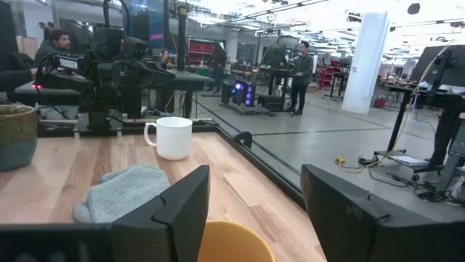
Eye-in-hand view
Operator: How should I move — left/right, up/down — so the gripper aims at the grey cloth at (x=131, y=185)? Answer in cm. Number only. Positive means right and down.
Robot: [-18.3, 17.1]
Operator: Determine the axial distance between the fingertips and the grey cloth at (x=131, y=185). Answer in cm. Number only.
Robot: 24.7
Operator: From the camera, how far is the yellow cup at (x=231, y=244)? Answer in cm. Number only.
Robot: 21.6
